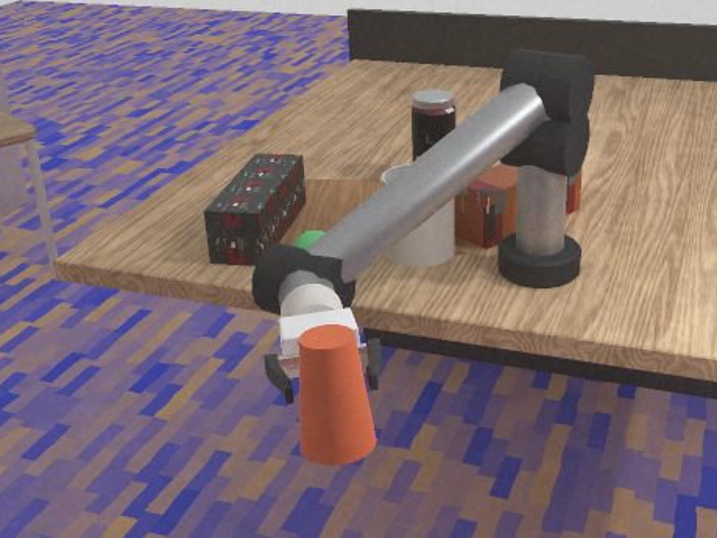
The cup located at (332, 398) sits 0.78 metres from the camera.
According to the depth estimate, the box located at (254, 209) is 1.19 metres from the camera.
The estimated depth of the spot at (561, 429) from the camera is 2.09 metres.
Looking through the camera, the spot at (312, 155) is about 1.57 metres away.
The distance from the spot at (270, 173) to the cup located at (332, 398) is 0.57 metres.
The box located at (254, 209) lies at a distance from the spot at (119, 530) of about 0.97 metres.
